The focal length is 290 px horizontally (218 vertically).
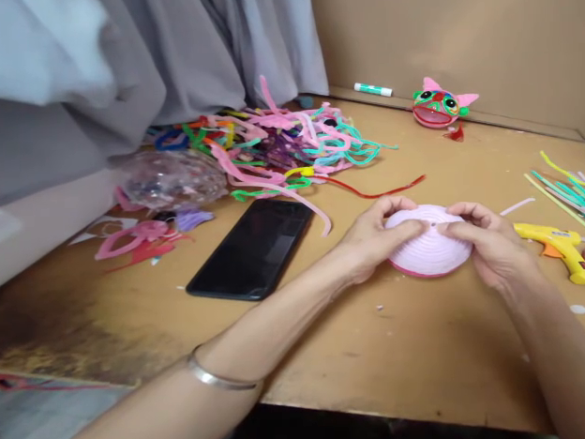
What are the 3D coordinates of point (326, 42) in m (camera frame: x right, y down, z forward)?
(0.069, -0.556, 0.672)

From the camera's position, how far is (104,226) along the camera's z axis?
453mm

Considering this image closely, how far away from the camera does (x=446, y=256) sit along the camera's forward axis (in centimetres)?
26.6

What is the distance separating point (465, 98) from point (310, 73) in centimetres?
31.9

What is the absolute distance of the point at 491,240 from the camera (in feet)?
0.711

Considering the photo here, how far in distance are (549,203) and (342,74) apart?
0.630m

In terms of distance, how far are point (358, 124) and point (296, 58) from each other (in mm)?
200

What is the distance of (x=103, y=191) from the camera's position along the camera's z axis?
45.2 cm

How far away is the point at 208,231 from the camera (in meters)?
0.424

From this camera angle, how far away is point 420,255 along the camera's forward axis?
273 millimetres

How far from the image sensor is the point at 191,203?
411mm

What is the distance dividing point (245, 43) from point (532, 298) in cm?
53.5

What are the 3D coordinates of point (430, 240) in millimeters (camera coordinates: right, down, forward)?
(130, 30, 267)

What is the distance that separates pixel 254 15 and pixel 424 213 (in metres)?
0.400

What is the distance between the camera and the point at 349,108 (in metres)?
0.676

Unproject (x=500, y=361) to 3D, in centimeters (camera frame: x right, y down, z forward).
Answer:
(19.9, 19.2, 25.9)

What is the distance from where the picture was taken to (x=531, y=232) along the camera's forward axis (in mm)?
332

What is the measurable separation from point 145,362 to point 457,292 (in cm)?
29.6
